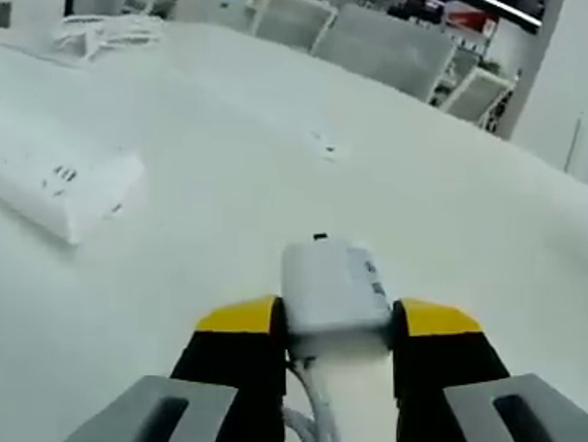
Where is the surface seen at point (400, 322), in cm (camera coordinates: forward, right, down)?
(9.7, 3.0, 3.1)

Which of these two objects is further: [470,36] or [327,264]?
[470,36]

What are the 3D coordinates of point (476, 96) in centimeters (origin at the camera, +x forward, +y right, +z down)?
(140.8, 87.1, -57.2)

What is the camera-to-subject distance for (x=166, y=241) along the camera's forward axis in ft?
0.70

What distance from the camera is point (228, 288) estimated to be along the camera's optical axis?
0.20m

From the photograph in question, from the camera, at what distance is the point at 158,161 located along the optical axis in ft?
0.92

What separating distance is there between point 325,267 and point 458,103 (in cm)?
161.0

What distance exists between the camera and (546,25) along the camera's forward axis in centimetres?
156.4

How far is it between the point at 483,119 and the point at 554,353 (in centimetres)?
172.0

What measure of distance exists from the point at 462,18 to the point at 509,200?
412.7cm

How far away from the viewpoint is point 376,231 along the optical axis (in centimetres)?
29.3

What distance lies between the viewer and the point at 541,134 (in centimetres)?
171.8

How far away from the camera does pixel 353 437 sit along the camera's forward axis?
0.483 ft

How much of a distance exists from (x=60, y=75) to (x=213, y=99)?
8.66 inches

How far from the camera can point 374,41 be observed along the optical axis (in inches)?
37.64

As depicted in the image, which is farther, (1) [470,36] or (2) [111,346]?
(1) [470,36]

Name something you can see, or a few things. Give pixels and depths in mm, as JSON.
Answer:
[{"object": "white charger", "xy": [333, 285], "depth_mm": 118}, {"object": "white desk", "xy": [505, 301], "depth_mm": 254}]

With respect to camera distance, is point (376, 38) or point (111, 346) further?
point (376, 38)
